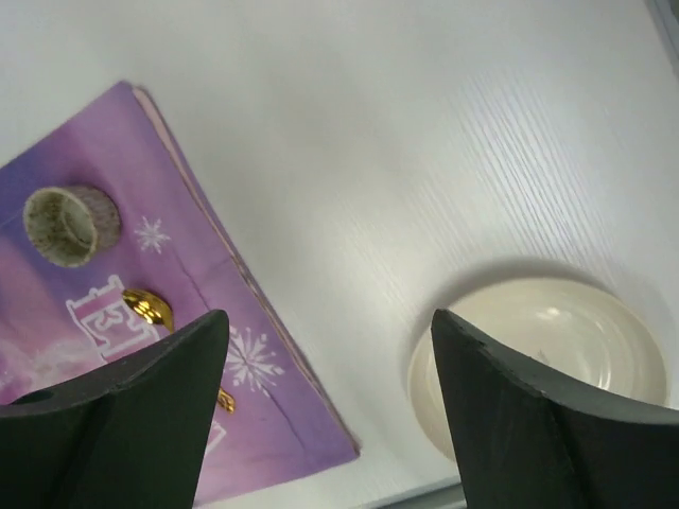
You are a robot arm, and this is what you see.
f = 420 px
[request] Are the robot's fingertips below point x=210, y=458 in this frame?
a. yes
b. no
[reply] b
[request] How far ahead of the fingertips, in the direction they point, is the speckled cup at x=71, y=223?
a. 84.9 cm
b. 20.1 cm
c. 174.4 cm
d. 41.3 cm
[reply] b
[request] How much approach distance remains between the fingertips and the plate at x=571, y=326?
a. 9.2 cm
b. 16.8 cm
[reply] a
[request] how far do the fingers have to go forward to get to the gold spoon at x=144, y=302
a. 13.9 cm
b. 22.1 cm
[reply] a
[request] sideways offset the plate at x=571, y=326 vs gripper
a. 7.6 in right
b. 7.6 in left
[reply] a
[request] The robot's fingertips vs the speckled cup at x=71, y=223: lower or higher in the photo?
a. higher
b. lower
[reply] b
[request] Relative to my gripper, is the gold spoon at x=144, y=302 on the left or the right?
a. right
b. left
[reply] b
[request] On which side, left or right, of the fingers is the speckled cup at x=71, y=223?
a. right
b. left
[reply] b
